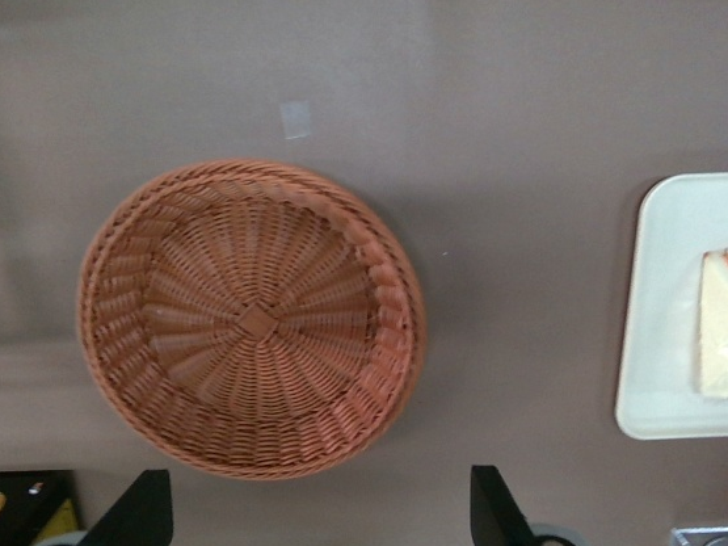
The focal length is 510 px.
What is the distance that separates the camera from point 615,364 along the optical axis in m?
0.50

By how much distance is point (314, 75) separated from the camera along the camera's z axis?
1.405ft

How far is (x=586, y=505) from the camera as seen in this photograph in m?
0.55

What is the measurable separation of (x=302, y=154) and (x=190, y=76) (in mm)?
111

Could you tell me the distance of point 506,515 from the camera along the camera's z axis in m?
0.12

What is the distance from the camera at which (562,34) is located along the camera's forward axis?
1.386ft

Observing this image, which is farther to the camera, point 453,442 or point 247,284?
point 453,442

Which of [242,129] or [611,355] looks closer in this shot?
[242,129]

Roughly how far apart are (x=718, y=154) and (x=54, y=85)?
57.3cm

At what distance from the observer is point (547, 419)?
1.705ft

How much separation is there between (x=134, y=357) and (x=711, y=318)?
1.791ft

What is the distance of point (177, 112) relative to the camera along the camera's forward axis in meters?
0.43

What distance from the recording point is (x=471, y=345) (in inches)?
19.51

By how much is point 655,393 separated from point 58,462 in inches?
24.59

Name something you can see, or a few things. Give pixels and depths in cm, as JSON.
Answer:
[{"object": "basket", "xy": [252, 320], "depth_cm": 47.7}]

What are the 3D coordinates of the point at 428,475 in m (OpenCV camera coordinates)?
(0.068, 0.216, 0.537)

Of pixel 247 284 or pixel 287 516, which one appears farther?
pixel 287 516

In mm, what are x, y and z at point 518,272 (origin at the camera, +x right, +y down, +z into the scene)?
(144, 0, 476)
